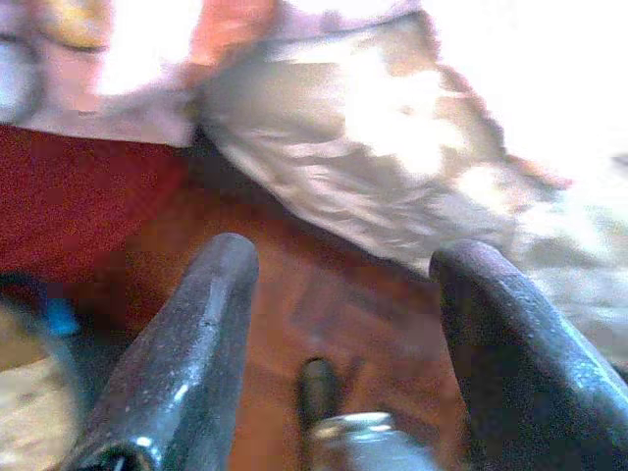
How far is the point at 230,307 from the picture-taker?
0.231 feet

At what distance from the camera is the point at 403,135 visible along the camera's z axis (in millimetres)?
315

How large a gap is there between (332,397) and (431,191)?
0.43 metres

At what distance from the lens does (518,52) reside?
11.01 inches

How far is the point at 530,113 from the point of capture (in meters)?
0.28

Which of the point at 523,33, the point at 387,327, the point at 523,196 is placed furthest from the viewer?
the point at 387,327

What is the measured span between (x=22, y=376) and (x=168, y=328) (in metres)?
0.55

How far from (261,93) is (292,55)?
47 mm

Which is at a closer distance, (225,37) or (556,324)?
(556,324)

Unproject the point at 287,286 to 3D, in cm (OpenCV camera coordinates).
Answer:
(-4.6, 8.9, 67.8)

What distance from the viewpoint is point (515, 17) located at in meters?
0.28

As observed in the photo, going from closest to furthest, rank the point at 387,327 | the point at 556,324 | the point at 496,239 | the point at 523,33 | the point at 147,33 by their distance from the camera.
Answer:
the point at 556,324 < the point at 147,33 < the point at 523,33 < the point at 496,239 < the point at 387,327

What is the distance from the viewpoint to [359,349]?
0.67m

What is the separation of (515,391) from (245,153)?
38.6cm

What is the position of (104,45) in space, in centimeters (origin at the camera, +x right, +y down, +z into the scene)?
(-13.6, -12.2, 25.6)

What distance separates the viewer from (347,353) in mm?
671

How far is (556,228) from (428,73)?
0.17 meters

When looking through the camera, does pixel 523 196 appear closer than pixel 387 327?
Yes

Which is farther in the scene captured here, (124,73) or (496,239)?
(496,239)

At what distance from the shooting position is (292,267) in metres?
0.68

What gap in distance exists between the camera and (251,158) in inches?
16.65

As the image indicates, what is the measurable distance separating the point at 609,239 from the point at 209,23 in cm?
34.7

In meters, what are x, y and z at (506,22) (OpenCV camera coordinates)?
(0.135, -0.149, 0.278)
